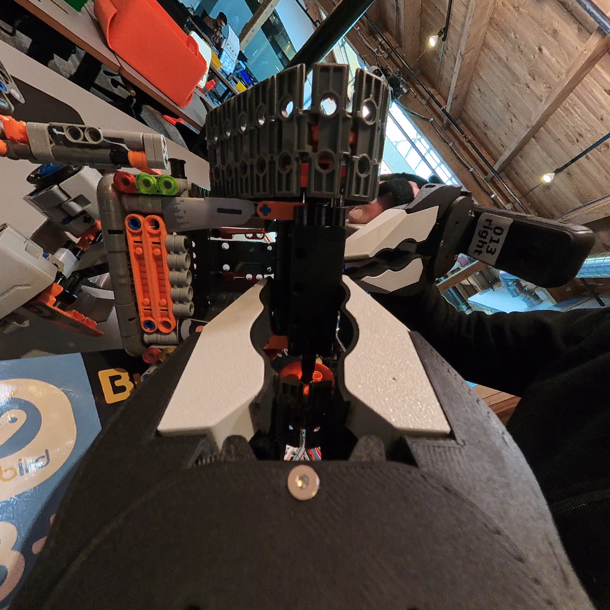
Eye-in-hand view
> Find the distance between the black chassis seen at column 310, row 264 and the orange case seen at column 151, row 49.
1863 mm
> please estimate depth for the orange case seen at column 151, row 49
1267 mm
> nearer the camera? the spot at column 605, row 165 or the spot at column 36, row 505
the spot at column 36, row 505
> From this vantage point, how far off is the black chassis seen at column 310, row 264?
112 mm
